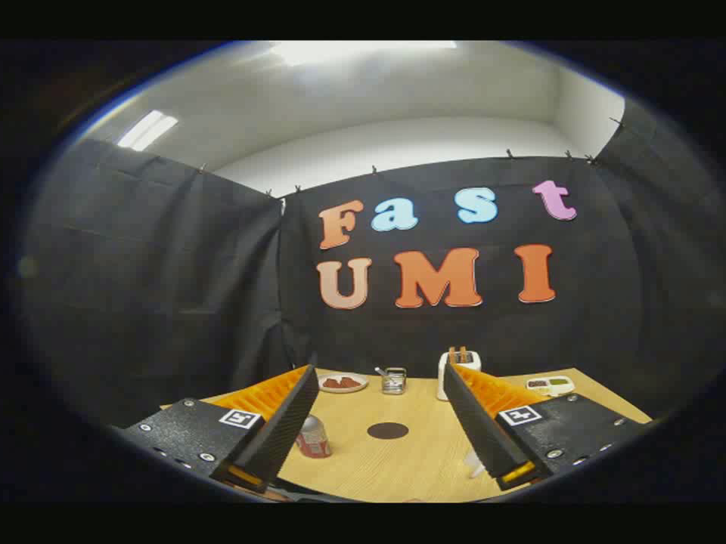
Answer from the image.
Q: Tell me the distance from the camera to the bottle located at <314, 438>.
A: Looks like 26.0 centimeters.
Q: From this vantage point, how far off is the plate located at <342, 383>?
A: I'd say 68.7 centimeters.
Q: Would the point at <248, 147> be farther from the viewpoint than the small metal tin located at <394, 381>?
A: Yes.
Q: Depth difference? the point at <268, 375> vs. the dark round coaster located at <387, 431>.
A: Estimated 67.3 centimeters.
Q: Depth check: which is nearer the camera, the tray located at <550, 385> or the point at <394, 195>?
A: The tray located at <550, 385>, it seems.
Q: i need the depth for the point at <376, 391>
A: Roughly 61.4 centimeters from the viewpoint.
